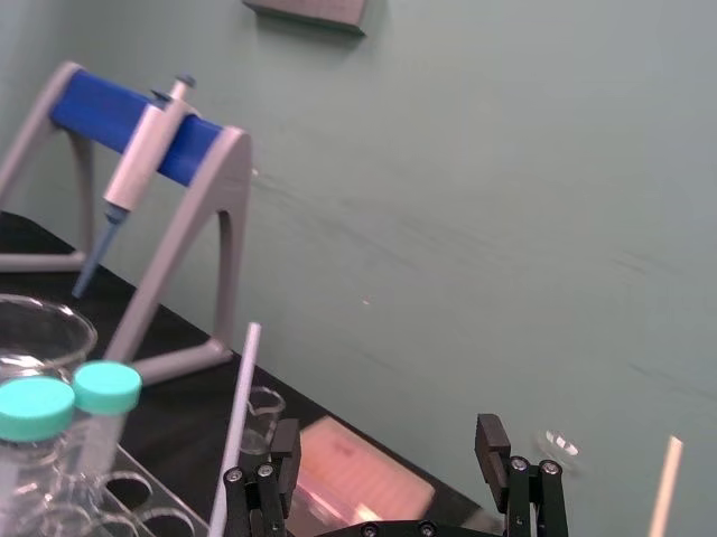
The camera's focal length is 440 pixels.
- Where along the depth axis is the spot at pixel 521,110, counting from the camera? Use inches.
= 25.6
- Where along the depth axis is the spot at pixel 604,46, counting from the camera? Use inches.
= 23.5
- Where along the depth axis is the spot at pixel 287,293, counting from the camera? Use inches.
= 33.7
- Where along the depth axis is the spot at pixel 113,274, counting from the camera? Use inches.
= 25.8
